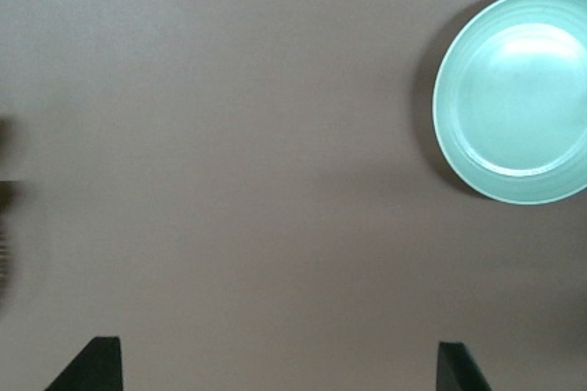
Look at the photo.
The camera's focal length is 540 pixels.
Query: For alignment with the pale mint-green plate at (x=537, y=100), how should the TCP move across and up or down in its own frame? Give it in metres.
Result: Shift 0.224 m right and 0.097 m up.
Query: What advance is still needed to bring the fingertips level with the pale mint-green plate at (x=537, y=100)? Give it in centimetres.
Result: I'd say 35.5 cm.
